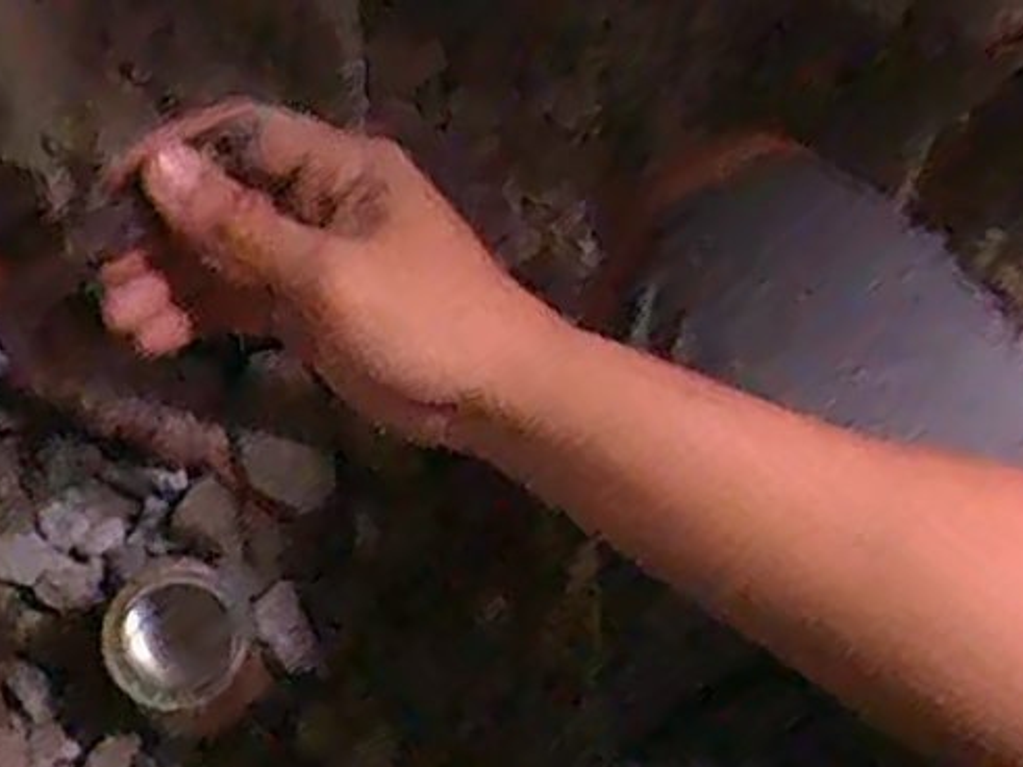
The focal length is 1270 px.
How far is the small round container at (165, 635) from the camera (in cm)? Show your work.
Edge pixels: (174, 559), (174, 713)
Actual size ≈ 9.2 cm
Size in the image = 713 - 559 = 154 px
Depth = focal length · actual size / size in the image = 1270 · 9.2 / 154 = 75.9 cm
